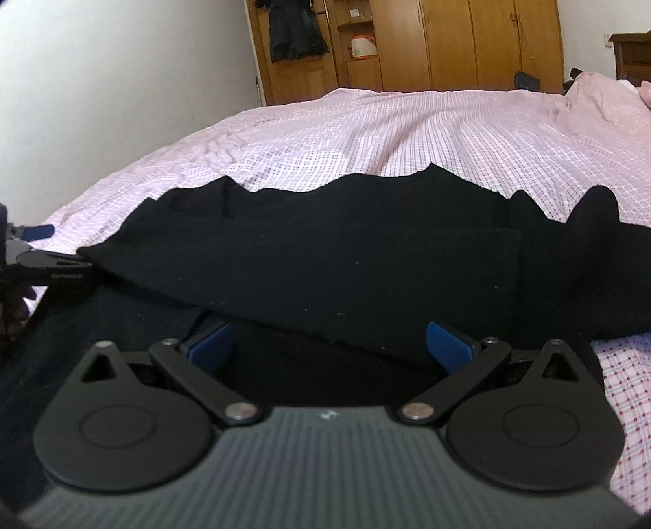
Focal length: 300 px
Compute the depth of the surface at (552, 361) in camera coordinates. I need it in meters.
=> The depth is 0.071 meters.
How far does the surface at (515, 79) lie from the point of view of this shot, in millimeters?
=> The camera is 1918 millimeters from the surface at (515, 79).
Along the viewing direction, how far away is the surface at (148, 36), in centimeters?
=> 175.7 centimeters.
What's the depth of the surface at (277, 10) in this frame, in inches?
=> About 103.8 inches from the camera.
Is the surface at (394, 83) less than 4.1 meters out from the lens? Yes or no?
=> Yes.
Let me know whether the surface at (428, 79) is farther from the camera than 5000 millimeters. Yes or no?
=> No.
